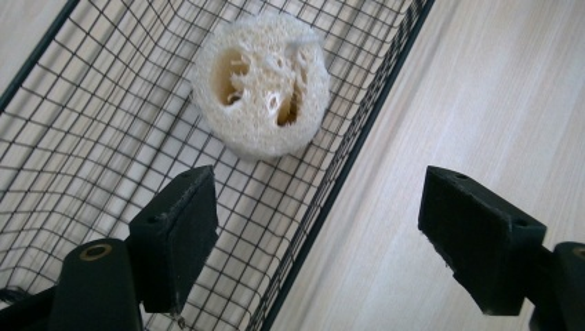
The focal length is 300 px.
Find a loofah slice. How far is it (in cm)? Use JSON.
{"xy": [260, 83], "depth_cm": 13.0}
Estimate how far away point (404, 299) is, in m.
0.199
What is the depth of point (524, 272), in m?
0.066
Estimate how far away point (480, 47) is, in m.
0.222
